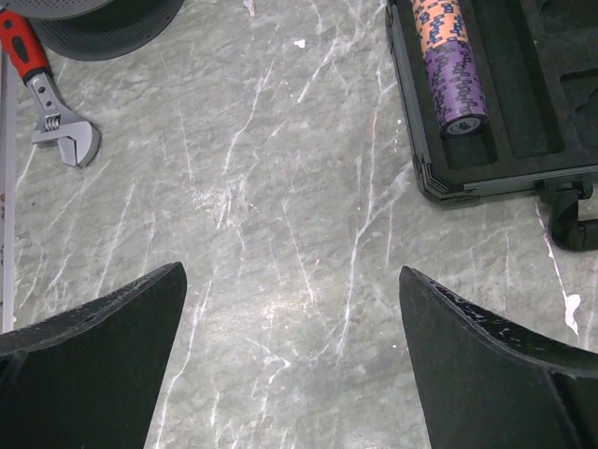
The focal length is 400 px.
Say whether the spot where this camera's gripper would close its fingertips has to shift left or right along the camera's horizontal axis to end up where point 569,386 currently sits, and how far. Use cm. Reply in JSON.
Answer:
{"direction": "right", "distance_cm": 3.9}

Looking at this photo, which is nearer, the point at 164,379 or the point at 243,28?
the point at 164,379

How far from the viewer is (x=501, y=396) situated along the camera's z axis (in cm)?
7.0

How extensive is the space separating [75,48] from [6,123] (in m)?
0.122

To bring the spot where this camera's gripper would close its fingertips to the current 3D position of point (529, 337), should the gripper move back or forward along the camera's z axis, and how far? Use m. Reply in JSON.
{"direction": "back", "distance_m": 0.067}

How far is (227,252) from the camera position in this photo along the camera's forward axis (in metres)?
0.382

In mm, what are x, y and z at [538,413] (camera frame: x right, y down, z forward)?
(36, 28, 59)

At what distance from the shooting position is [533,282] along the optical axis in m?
0.340

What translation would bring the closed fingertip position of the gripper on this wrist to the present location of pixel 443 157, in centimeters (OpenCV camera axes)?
(12.0, -7.2, 17.4)

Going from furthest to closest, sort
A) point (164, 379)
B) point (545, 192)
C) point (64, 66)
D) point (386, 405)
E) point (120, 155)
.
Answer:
point (64, 66), point (120, 155), point (164, 379), point (386, 405), point (545, 192)

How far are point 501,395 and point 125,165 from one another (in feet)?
1.372

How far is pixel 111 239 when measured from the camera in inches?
15.74

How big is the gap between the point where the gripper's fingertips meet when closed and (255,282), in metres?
0.228

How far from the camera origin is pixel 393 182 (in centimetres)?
37.7

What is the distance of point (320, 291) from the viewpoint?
0.362 m

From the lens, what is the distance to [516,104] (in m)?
0.343

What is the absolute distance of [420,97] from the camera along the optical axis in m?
0.338

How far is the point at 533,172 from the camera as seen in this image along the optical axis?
308mm

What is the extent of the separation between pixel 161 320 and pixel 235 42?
1.262 ft

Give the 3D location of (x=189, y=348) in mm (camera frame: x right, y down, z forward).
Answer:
(-99, 112, 365)

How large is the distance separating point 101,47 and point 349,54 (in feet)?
0.908

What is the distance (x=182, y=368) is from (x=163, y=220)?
0.461 ft

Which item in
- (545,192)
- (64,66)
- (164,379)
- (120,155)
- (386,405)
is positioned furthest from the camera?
(64,66)

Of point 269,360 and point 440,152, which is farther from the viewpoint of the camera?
point 269,360

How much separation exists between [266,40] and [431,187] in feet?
0.798

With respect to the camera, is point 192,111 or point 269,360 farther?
point 192,111

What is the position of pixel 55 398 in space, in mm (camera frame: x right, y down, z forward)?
(-45, 32, 74)
